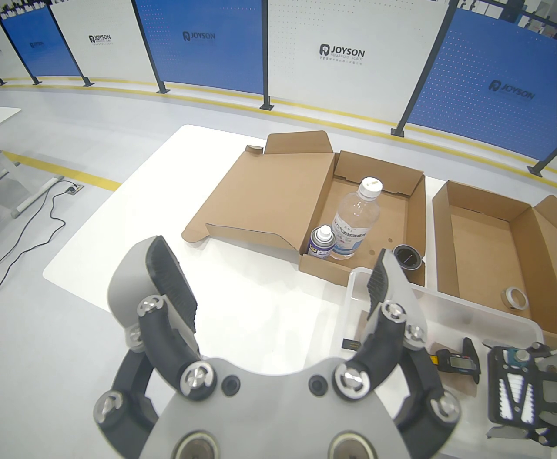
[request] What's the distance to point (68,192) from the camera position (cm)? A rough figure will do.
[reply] 164 cm
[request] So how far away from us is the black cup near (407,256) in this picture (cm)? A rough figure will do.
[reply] 37 cm
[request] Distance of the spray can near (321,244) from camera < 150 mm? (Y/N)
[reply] N
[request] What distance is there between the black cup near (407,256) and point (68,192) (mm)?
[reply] 2373 mm
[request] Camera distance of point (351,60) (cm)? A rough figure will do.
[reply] 181 cm
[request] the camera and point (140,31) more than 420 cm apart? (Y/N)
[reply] N
